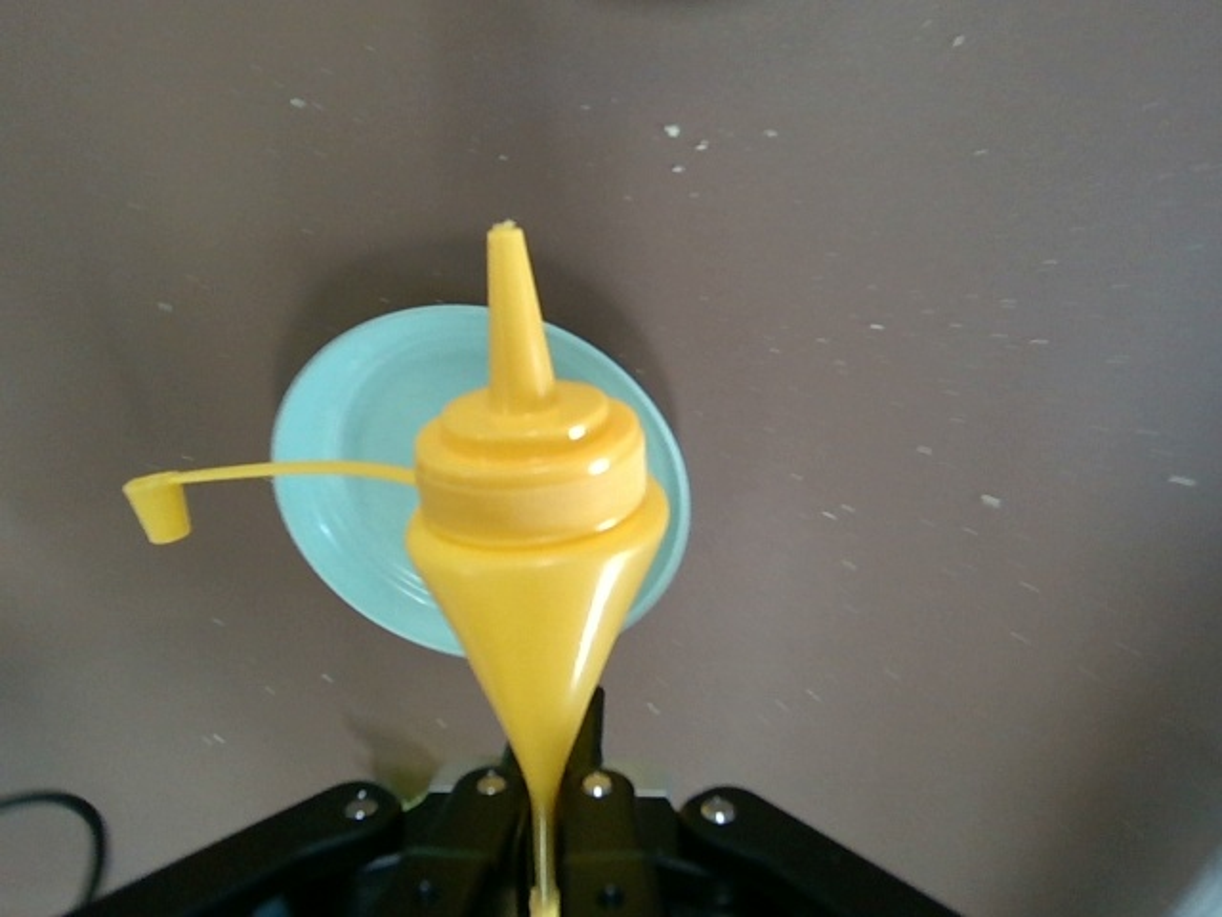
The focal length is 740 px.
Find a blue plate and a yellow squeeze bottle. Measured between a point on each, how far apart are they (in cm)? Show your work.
Blue plate: at (363, 400), depth ≈ 34.5 cm
Yellow squeeze bottle: at (537, 526), depth ≈ 11.5 cm
Gap in the image plane ≈ 11.3 cm
Depth gap = 34.5 - 11.5 = 23.0 cm
Distance = sqrt(gap in the image plane^2 + depth gap^2) = sqrt(11.3^2 + 23.0^2) = 25.6 cm
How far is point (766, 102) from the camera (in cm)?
28.1
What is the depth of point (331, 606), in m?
0.426
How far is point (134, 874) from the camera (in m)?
0.581
